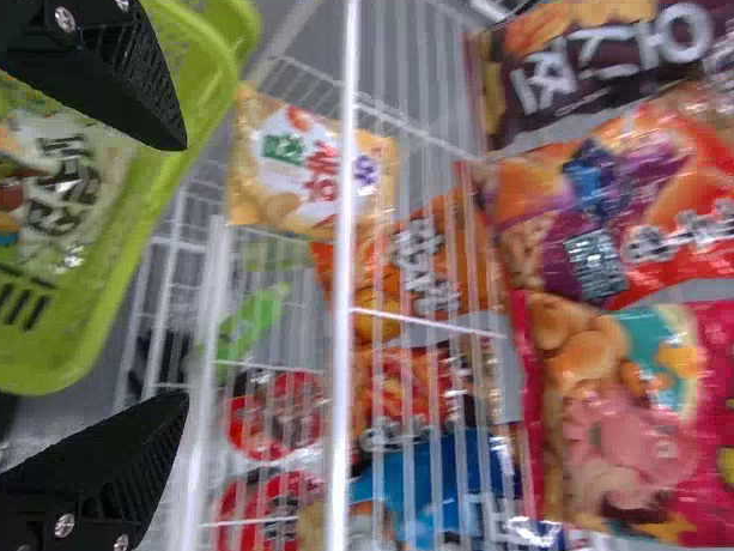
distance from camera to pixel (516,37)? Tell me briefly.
Around 42.6 cm.
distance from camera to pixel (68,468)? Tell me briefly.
Around 10.4 cm.
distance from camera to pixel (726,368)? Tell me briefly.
Around 29.2 cm.
